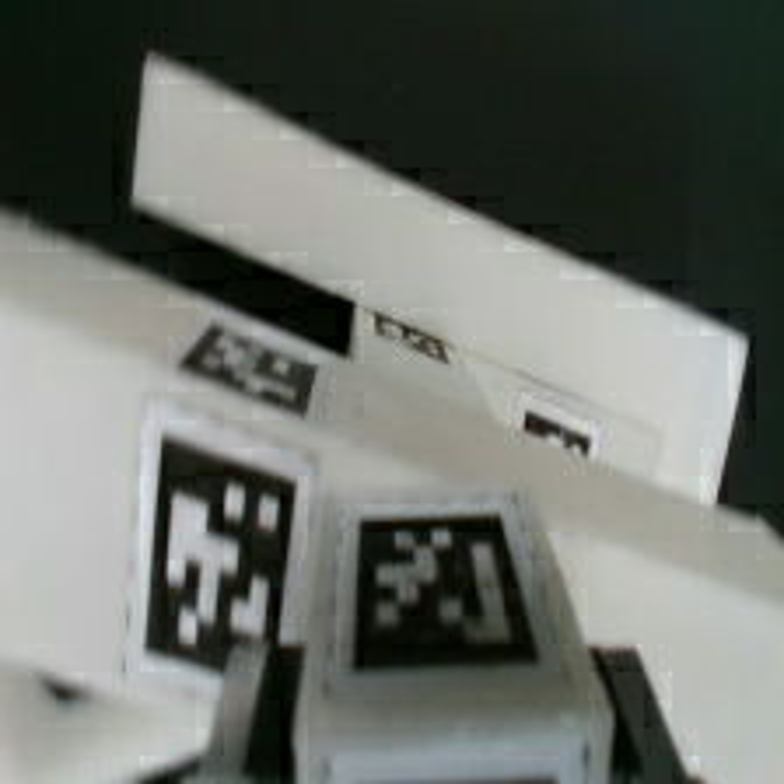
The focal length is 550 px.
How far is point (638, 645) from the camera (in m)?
0.10
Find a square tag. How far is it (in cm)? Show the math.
Location: (222, 551)
Endpoints: (142, 544), (303, 557)
Apparent size = √((303 - 142)² + (557 - 544)²) = 162 px
Physical size ≈ 2.6 cm
Depth = focal length · physical size / apparent size = 550 · 2.6 / 162 = 8.8 cm
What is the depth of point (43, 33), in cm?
16.4
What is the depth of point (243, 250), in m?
0.16
